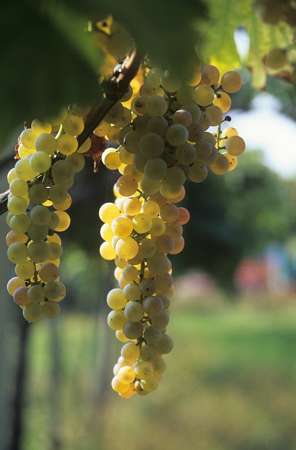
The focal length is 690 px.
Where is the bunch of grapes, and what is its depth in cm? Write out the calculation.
Location: (152, 204)
Opposite edges: (121, 395), (200, 64)
Apparent size = √((200 − 121)² + (395 − 64)²) = 340 px
True size ≈ 23.5 cm
Distance = focal length × true size / apparent size = 690 × 23.5 / 340 = 47.7 cm
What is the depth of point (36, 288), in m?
0.46
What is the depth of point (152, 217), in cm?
47.3
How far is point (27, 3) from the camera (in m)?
0.42
